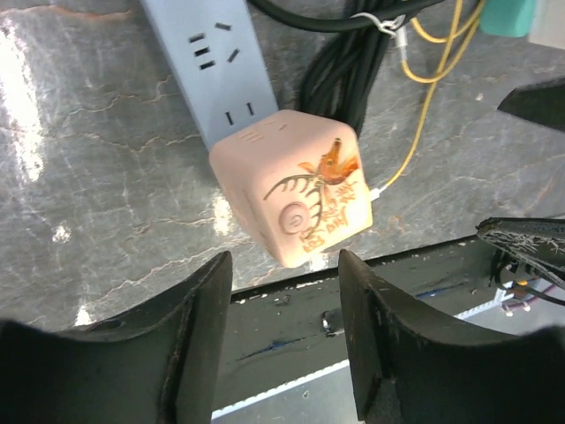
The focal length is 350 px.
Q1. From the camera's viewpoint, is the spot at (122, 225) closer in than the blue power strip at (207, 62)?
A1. no

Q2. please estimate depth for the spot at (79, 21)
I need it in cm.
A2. about 16.1 centimetres

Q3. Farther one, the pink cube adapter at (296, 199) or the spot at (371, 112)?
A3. the spot at (371, 112)

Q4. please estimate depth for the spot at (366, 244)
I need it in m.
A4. about 0.319 metres

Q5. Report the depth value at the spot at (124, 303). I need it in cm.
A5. about 23.1 centimetres

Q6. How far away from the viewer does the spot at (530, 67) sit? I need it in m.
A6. about 0.321 metres

